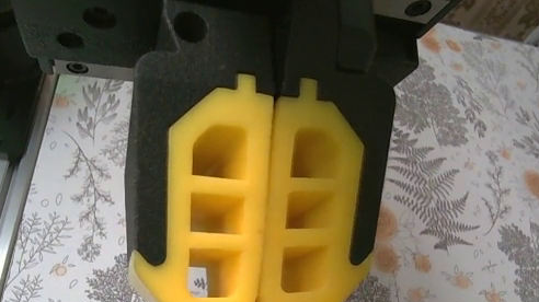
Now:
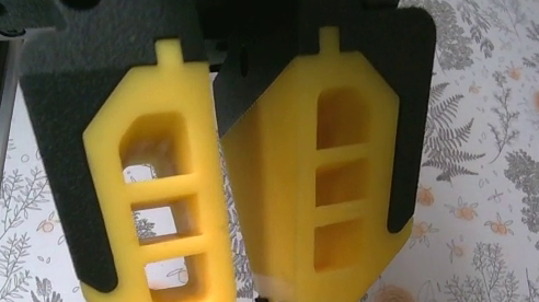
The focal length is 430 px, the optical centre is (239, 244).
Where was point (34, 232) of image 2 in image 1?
[47, 275]
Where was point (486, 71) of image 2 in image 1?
[480, 149]
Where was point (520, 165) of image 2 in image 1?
[512, 239]
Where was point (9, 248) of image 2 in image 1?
[21, 289]
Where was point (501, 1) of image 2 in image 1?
[492, 88]
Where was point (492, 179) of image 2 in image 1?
[486, 251]
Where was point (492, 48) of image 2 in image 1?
[485, 129]
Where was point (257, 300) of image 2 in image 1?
moved
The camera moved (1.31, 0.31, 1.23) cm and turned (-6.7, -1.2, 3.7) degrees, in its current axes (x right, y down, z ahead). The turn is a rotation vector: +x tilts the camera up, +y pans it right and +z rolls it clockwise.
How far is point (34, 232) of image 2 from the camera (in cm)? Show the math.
Match in image 1: (47, 275)
Lens distortion: small
Corrected for the turn = (47, 275) rotated by (6.7, 1.2, -3.7) degrees = (59, 237)
Disparity in x = 59 - 34 = 25 px
Pixels from centre = 59 - 239 = -180 px
Depth = (focal length × move right - pixels from centre × move ahead) / disparity = (430 × 1.31 - (-180) × 1.23) / 25 = (563.3 - (-221.4)) / 25 = 784.7 / 25 = 31.4 cm
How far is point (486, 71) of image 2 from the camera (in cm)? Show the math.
Match in image 1: (480, 149)
Lens distortion: small
Corrected for the turn = (480, 149) rotated by (6.7, 1.2, -3.7) degrees = (492, 76)
Disparity in x = 492 - 486 = 6 px, too small to triangulate
Estimated depth ≈ 47.4 cm
